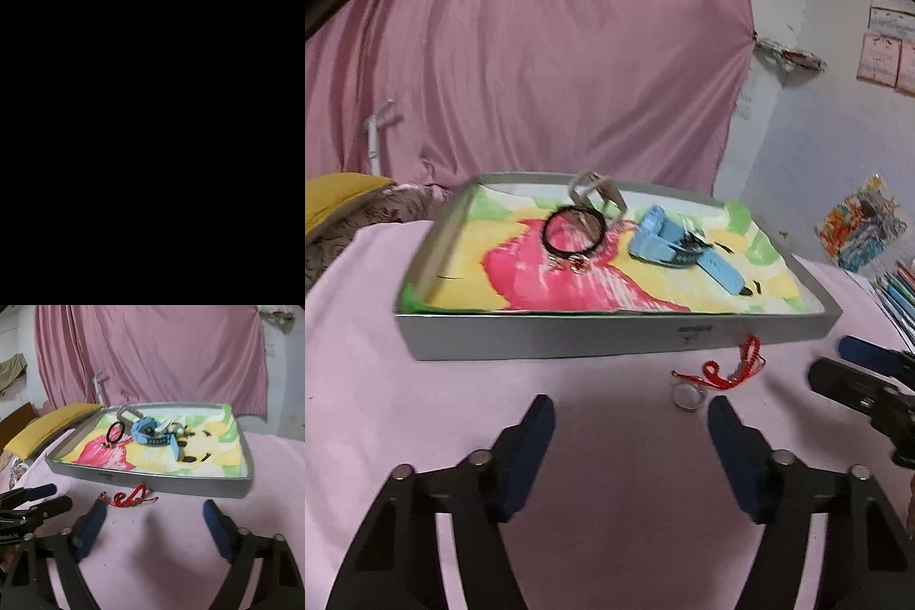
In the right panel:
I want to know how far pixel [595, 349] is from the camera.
6.3 in
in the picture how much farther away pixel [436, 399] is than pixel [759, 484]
2.5 in
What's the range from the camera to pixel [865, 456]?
5.1 in
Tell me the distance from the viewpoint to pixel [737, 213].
14.3 in
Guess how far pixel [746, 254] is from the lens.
12.7 in
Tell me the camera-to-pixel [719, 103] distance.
37.4 in
